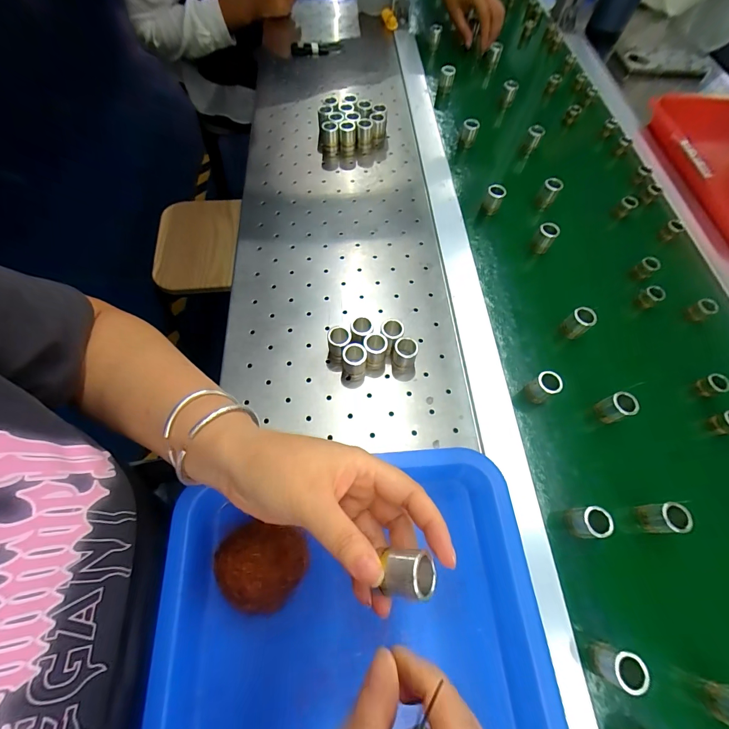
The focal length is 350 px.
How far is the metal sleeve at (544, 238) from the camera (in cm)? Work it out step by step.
Endpoints: (555, 223), (532, 252)
True size ≈ 4.5 cm
Size in pixels = sqrt((555 - 532)^2 + (252 - 223)^2) = 37 px
Distance from the camera = focal length * true size / size in pixels = 350 * 4.5 / 37 = 42.6 cm
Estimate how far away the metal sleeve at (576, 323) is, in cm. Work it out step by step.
Endpoints: (562, 334), (594, 310)
True size ≈ 4.4 cm
Size in pixels = sqrt((594 - 562)^2 + (334 - 310)^2) = 40 px
Distance from the camera = focal length * true size / size in pixels = 350 * 4.4 / 40 = 38.5 cm
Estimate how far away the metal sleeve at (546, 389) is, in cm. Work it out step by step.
Endpoints: (525, 396), (560, 377)
True size ≈ 3.9 cm
Size in pixels = sqrt((560 - 525)^2 + (396 - 377)^2) = 40 px
Distance from the camera = focal length * true size / size in pixels = 350 * 3.9 / 40 = 34.1 cm
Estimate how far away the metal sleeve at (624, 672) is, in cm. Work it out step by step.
Endpoints: (590, 649), (650, 685)
True size ≈ 4.9 cm
Size in pixels = sqrt((650 - 590)^2 + (685 - 649)^2) = 70 px
Distance from the camera = focal length * true size / size in pixels = 350 * 4.9 / 70 = 24.5 cm
